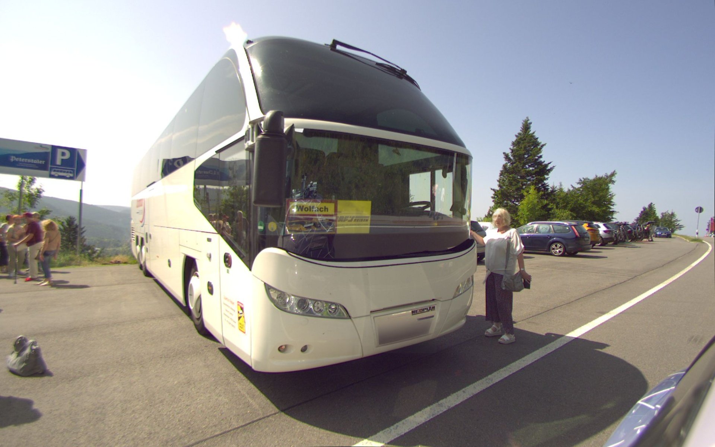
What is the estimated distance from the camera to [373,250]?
10.4 feet

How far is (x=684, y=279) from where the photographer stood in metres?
9.82

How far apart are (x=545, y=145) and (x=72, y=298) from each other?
125 feet

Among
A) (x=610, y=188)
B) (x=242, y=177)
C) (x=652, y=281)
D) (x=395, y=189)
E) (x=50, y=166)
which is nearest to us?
(x=242, y=177)

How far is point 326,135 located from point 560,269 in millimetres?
11102

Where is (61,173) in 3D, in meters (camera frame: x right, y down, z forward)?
(-11.01, -1.67, 13.99)

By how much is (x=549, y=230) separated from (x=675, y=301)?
10.2 m

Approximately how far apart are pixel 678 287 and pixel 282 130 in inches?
410

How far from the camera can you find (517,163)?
35664 mm

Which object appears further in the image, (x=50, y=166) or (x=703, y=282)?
(x=50, y=166)

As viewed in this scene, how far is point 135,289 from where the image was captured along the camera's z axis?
26.2 ft

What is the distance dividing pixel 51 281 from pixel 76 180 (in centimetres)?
731

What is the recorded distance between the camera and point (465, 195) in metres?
4.38

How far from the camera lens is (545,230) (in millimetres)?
17110

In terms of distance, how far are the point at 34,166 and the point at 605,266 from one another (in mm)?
20522

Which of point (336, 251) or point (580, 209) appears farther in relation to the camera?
point (580, 209)

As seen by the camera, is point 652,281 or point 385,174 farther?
point 652,281

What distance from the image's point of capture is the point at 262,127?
9.12ft

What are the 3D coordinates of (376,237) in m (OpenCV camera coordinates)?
(0.20, 0.15, 3.14)

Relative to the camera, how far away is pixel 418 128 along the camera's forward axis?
336 cm

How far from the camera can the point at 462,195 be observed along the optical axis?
443 centimetres

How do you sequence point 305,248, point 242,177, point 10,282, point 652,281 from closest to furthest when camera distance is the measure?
point 305,248 → point 242,177 → point 10,282 → point 652,281

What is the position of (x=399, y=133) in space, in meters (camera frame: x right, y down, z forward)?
(0.41, -0.73, 3.29)
